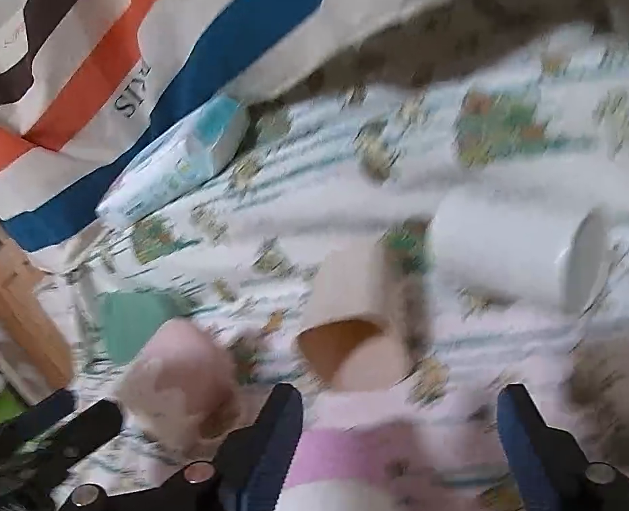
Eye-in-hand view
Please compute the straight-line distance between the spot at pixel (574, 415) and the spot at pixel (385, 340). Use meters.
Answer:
approximately 0.153m
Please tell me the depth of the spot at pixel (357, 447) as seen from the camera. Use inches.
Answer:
approximately 7.6in
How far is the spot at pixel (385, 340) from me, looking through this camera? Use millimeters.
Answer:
approximately 305mm
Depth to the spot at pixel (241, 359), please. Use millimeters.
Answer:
approximately 393mm
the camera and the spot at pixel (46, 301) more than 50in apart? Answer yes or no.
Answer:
no
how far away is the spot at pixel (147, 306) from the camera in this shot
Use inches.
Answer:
approximately 19.3in
